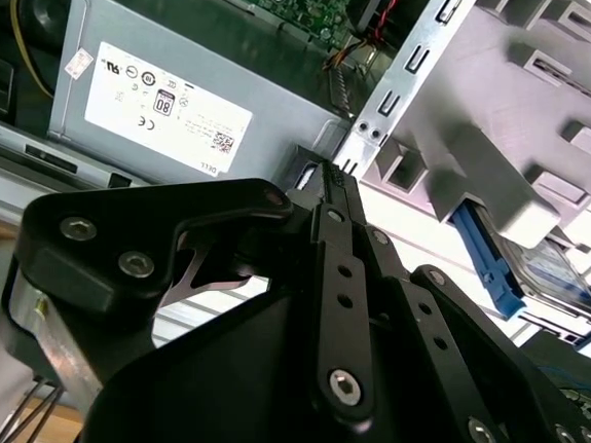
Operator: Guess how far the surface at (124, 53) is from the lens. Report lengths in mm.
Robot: 190 millimeters
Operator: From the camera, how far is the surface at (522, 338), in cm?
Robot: 49.9 centimeters
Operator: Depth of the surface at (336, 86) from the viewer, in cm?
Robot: 24.1 centimeters
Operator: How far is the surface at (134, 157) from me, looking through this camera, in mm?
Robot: 218 millimeters
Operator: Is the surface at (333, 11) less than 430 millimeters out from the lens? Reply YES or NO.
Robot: YES
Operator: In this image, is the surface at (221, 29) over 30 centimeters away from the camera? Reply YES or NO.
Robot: NO
